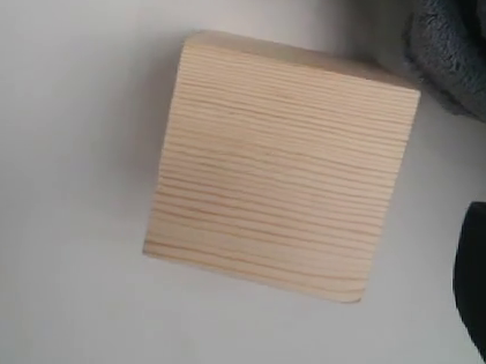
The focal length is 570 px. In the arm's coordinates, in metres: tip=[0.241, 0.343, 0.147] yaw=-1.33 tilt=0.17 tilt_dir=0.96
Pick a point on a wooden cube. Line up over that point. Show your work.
Wooden cube: pixel (282, 163)
Where the gripper would land: (242, 163)
Offset right in the image ≈ 0.014 m
Offset up in the image ≈ 0.001 m
Image right, in the arm's axes = (cos(yaw), sin(yaw)) = (cos(-1.33), sin(-1.33)) = (0.238, -0.971)
Image up, in the arm's axes = (-sin(yaw), cos(yaw)) = (0.971, 0.238)
Move = offset right * image right + offset up * image up = 0.014 * (0.238, -0.971) + 0.001 * (0.971, 0.238) = (0.004, -0.013) m
Target = tip + move = (0.241, 0.343) + (0.004, -0.013) = (0.245, 0.330) m
Length of the move = sqrt(0.004^2 + (-0.013)^2) = 0.014 m
Already lined up (within 0.02 m)? 0.014 < 0.02, so yes
